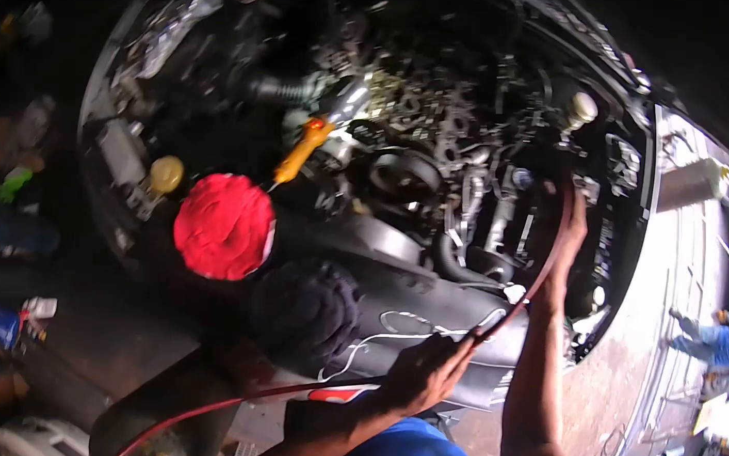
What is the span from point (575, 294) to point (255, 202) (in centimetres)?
79.1

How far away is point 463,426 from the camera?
61.43 inches

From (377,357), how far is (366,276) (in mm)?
160

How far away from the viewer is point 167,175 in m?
0.527

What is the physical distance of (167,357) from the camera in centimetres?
123.2

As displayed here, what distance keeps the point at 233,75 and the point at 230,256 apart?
0.353 m

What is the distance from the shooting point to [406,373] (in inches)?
14.81

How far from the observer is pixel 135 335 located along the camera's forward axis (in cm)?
122.0

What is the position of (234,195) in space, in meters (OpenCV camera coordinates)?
(-0.224, -0.059, 0.522)

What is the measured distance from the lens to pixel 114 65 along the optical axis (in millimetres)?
501

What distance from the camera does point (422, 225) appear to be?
771 millimetres

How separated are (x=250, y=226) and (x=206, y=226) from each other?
8.8 cm

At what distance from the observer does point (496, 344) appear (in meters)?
0.610

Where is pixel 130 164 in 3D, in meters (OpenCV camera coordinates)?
(-0.489, -0.146, 0.531)

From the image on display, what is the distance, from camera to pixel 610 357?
188.5 centimetres

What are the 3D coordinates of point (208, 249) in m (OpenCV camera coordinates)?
(-0.282, 0.036, 0.530)

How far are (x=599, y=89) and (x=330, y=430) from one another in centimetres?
101.8
